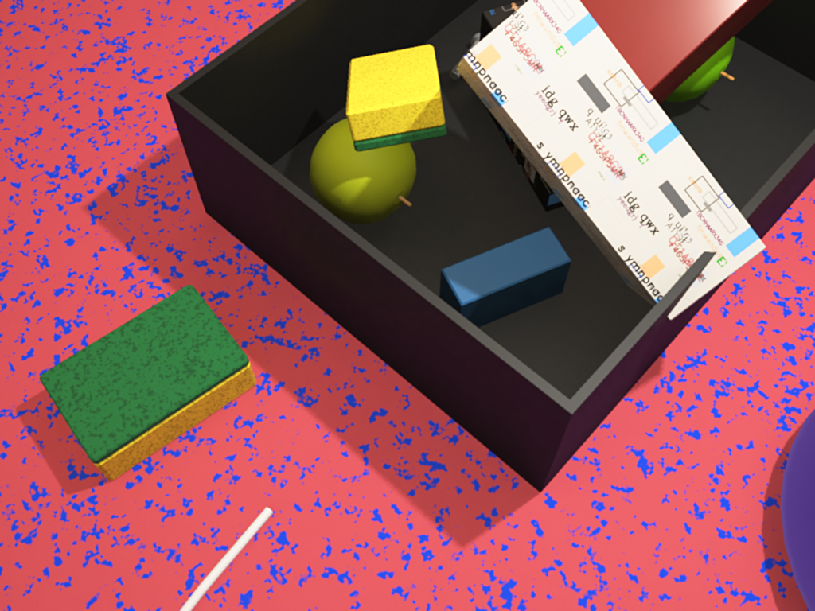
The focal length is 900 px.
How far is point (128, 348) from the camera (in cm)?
54.1
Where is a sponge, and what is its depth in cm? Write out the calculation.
Position in the image: (395, 99)
Opposite edges: (346, 106), (440, 89)
Apparent size = sqrt((440 - 346)**2 + (106 - 89)**2) = 96 px
True size ~ 5.6 cm
Distance = focal length * true size / apparent size = 900 * 5.6 / 96 = 52.5 cm
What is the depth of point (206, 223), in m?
0.629
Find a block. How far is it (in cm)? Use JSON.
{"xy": [506, 278], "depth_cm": 55.5}
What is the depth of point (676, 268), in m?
0.476
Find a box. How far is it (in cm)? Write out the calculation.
Position in the image: (608, 149)
Opposite edges: (506, 20), (716, 285)
Apparent size = sqrt((716 - 506)**2 + (285 - 20)**2) = 338 px
True size ~ 17.7 cm
Distance = focal length * true size / apparent size = 900 * 17.7 / 338 = 47.1 cm
